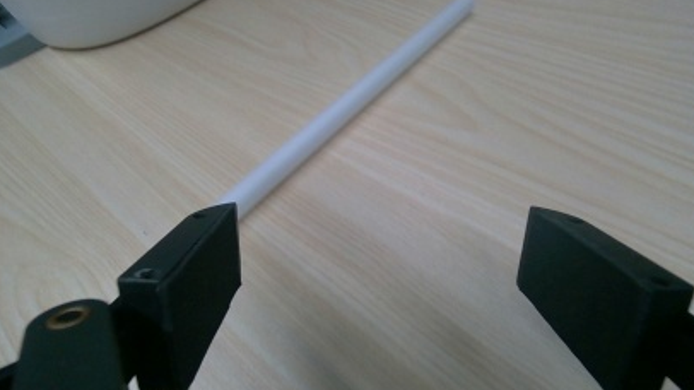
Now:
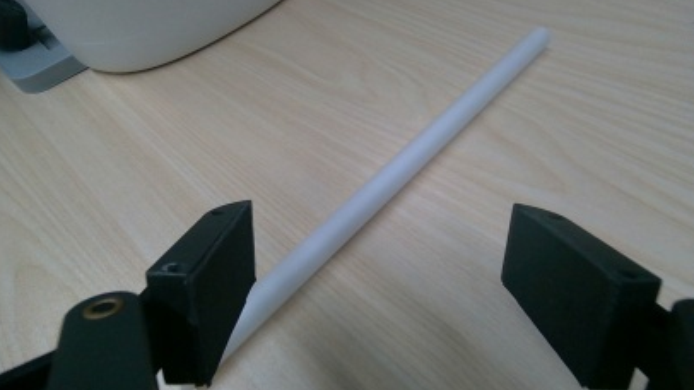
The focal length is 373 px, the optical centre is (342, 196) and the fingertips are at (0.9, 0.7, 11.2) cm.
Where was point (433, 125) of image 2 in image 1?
[363, 79]
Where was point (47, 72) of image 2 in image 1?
[4, 49]
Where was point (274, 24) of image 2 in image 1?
[225, 2]
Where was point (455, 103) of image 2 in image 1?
[384, 61]
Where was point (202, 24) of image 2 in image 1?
[155, 1]
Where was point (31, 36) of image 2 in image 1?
out of view
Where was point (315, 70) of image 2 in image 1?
[261, 40]
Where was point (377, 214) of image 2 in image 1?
[312, 157]
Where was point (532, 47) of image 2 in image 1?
[457, 11]
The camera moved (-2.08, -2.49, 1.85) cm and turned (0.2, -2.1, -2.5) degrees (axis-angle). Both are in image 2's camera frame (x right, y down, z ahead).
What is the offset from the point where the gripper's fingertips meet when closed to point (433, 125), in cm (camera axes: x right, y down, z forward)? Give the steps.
Same point in image 1: (363, 79)
Lens distortion: small
Without the rotation = (363, 79) rotated by (-0.2, 2.1, 2.5) degrees = (382, 81)
Parallax in x = 382 − 433 = -51 px
Pixels from centre = 382 − 342 = 40 px
Depth = (focal length × move right − pixels from centre × move ahead) ÷ parallax = (373 × (-2.08) − 40 × 1.85) ÷ (-51) = (-775.84 − 74) ÷ (-51) = -849.84 ÷ (-51) = 16.7 cm
Right of the camera = (x − centre x) × depth ÷ focal length = (433 − 342) × 16.7 ÷ 373 = 4.1 cm
Down from the camera = (y − centre y) × depth ÷ focal length = (125 − 196) × 16.7 ÷ 373 = -3.2 cm
Offset = (right, down, depth) − fingertips = (4.1, -3.2, 16.7) − (0.9, 0.7, 11.2) = (3.2, -3.9, 5.5) cm
Between the fingers? no
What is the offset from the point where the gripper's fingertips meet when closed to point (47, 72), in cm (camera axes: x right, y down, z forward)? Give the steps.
Same point in image 1: (4, 49)
Lens distortion: small
Without the rotation = (4, 49) rotated by (-0.2, 2.1, 2.5) degrees = (35, 41)
Parallax in y = 41 − 72 = -31 px
Pixels from centre = 41 − 196 = -155 px
Depth = (focal length × move down − pixels from centre × move ahead) ÷ parallax = (373 × (-2.49) − (-155) × 1.85) ÷ (-31) = (-928.77 − (-286.75)) ÷ (-31) = -642.02 ÷ (-31) = 20.7 cm
Right of the camera ≈ -16.6 cm
Down from the camera ≈ -6.9 cm
Offset = (right, down, depth) − fingertips = (-16.6, -6.9, 20.7) − (0.9, 0.7, 11.2) = (-17.5, -7.6, 9.5) cm
Between the fingers? no
